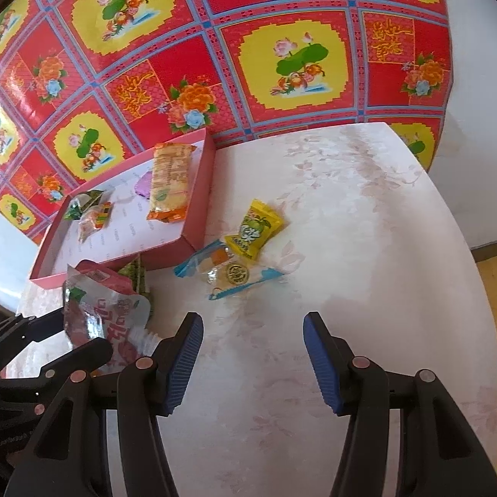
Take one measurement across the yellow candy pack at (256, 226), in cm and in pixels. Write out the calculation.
Actual span ≈ 4.4 cm
Endpoints: (236, 253), (271, 208)
Span in the image = sqrt((271 - 236)^2 + (253 - 208)^2) = 57 px
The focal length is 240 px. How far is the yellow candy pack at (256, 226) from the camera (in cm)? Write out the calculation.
Depth = focal length * actual span / span in the image = 240 * 4.4 / 57 = 18.5 cm
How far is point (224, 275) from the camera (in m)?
0.147
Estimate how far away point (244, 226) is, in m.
0.172
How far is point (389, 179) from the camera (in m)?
0.180
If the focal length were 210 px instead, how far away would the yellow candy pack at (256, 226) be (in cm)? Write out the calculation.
Depth = focal length * actual span / span in the image = 210 * 4.4 / 57 = 16.2 cm
